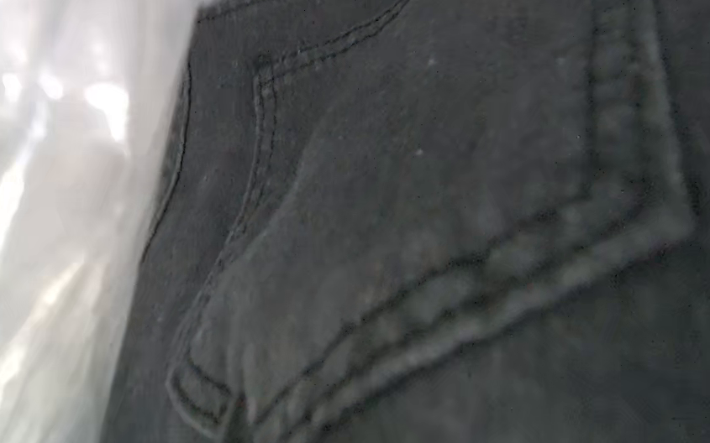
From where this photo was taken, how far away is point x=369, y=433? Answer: 7.7 cm
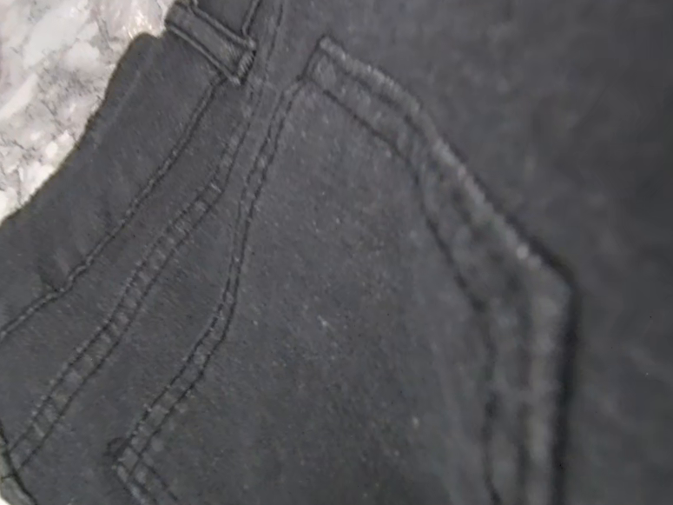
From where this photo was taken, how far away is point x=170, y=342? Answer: 16.2 cm
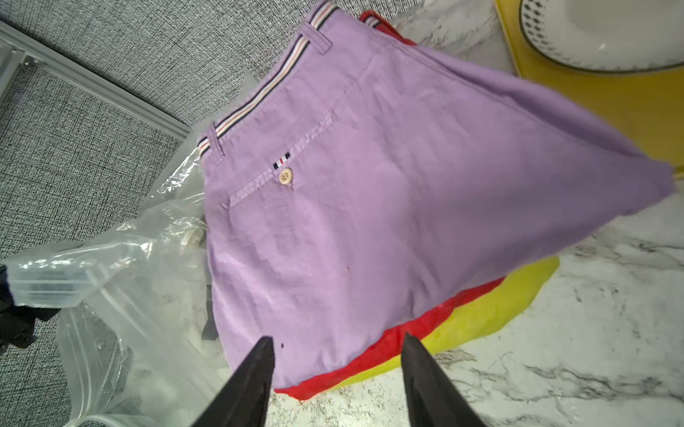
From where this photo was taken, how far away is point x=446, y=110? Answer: 16.9 cm
